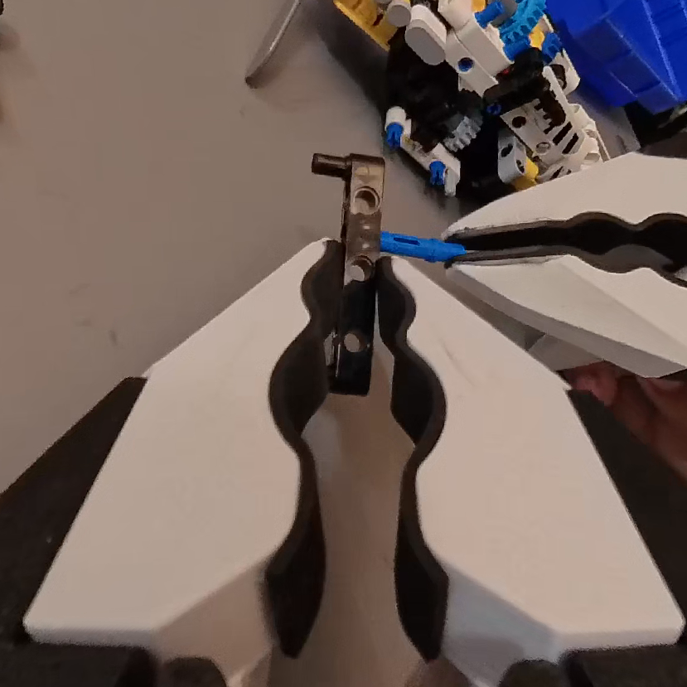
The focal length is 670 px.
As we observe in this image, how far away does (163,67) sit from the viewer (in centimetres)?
17.3

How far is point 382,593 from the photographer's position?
0.581 ft

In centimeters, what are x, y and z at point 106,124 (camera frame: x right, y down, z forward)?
(-5.4, -5.1, 15.4)

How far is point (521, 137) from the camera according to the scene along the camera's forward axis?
0.813ft

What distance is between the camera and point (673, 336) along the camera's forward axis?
0.160 metres

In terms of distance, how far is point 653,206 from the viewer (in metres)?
0.172

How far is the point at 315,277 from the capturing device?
121 millimetres

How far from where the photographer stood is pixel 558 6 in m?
0.425

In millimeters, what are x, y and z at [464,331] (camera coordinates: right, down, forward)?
(20, -2, 106)

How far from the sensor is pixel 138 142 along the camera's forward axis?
0.522ft

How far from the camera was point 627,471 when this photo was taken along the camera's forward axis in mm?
81
